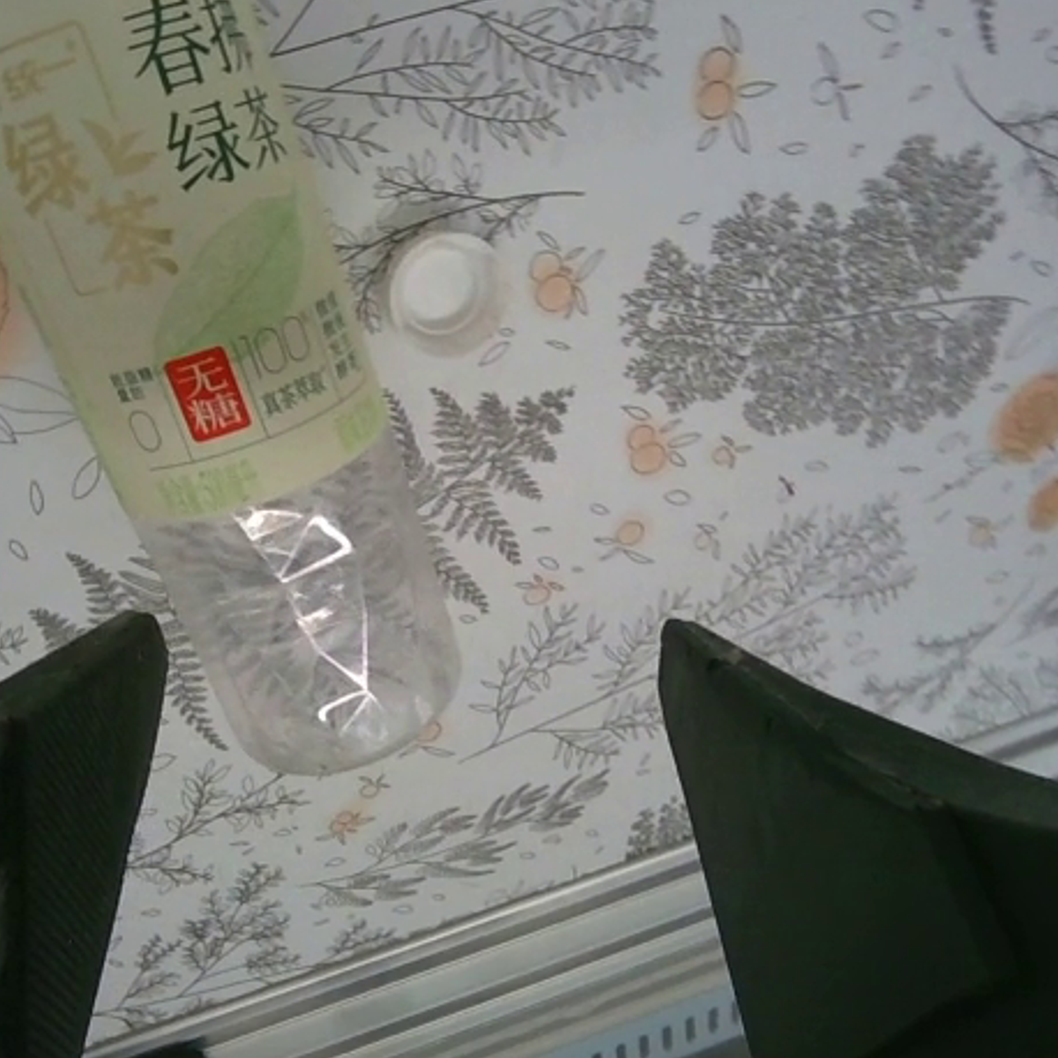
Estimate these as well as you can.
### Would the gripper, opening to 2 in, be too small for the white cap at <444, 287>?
no

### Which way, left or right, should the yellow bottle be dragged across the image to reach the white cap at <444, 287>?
right

